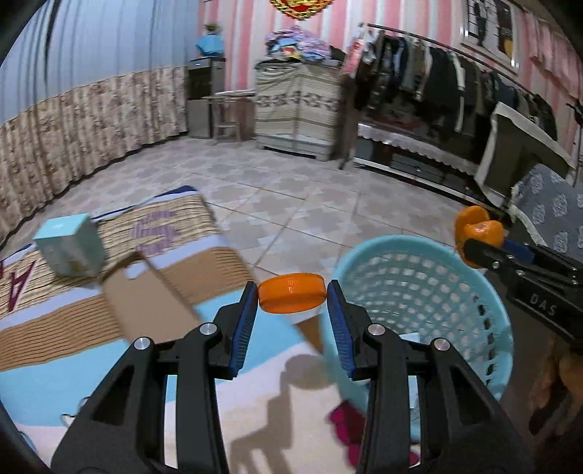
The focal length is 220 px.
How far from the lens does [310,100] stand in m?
1.649

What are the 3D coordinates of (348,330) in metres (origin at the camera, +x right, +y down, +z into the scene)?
(0.021, 0.036, 0.076)

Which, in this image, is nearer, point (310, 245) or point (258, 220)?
point (310, 245)

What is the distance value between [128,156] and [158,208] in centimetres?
245.1

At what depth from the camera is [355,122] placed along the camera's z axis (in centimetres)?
184.4

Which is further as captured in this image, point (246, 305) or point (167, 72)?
point (167, 72)

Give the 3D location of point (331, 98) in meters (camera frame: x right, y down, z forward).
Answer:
(0.327, -1.090, 1.596)

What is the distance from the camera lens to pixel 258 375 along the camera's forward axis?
0.501 feet

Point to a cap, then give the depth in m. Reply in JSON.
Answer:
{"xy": [292, 292], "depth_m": 0.108}

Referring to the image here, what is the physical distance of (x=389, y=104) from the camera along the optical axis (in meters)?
1.739

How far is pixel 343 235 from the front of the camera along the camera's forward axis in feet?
3.635

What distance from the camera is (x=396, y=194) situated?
1.559m

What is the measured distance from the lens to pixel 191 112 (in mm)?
2302

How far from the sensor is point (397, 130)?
1685 mm

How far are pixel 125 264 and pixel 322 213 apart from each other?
1.106m

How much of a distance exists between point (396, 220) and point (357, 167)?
0.840 metres

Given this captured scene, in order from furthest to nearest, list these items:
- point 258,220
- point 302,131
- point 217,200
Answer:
point 302,131 > point 217,200 > point 258,220

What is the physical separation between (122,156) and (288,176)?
6.319ft
